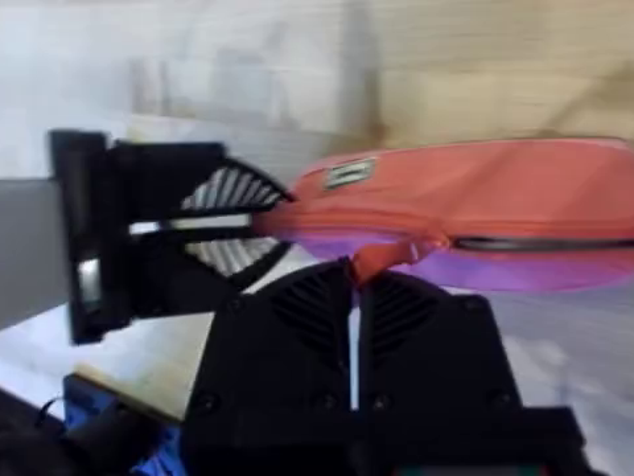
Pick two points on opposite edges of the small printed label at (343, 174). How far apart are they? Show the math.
Real size ≈ 3.2 cm
Endpoints: (326, 179), (375, 166)
Size in the image = sqrt((375 - 326)^2 + (179 - 166)^2) = 51 px
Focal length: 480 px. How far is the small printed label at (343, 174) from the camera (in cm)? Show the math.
Distance from the camera = focal length * real size / size in the image = 480 * 3.2 / 51 = 30.1 cm
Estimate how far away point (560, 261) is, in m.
0.21
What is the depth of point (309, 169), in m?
0.32
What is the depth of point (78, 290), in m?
0.22
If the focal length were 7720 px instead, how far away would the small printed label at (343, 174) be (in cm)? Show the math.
Distance from the camera = focal length * real size / size in the image = 7720 * 3.2 / 51 = 484.4 cm
